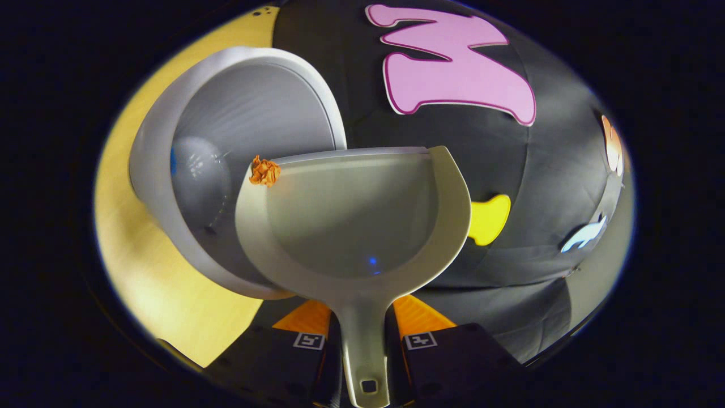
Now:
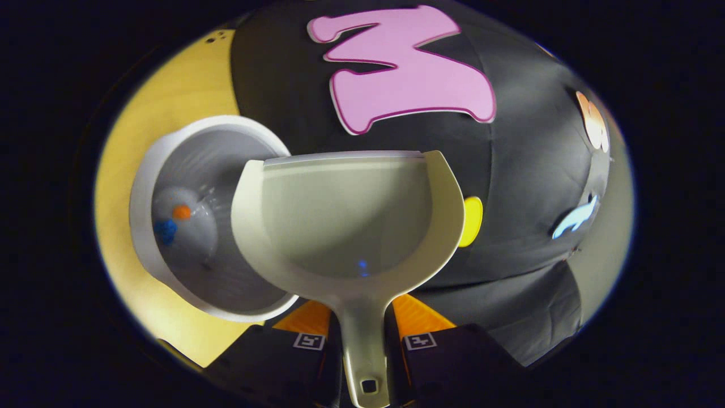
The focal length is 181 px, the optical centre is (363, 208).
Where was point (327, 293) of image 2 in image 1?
on the gripper
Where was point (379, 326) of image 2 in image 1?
on the gripper
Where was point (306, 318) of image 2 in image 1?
on the gripper
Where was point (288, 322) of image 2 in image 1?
on the gripper
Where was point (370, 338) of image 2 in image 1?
on the gripper
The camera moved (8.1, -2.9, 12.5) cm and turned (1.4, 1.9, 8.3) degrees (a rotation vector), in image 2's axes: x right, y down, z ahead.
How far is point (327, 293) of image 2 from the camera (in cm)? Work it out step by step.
Same point in image 1: it moves with the camera, so can't triangulate
Depth by eye: about 11.7 cm
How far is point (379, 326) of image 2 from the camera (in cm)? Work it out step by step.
Same point in image 1: it moves with the camera, so can't triangulate
Depth by eye: about 8.9 cm
